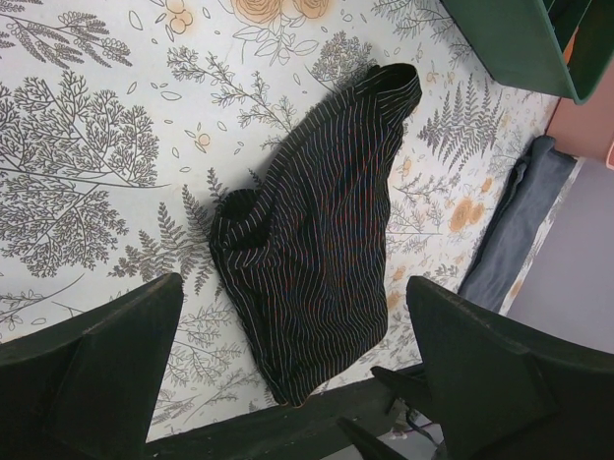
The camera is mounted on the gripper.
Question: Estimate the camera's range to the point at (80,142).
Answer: Around 19.2 cm

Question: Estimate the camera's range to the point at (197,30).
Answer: Around 20.7 cm

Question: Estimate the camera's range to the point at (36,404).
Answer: Around 6.6 cm

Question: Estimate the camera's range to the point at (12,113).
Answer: Around 17.0 cm

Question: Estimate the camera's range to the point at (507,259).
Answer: Around 61.7 cm

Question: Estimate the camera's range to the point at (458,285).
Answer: Around 56.5 cm

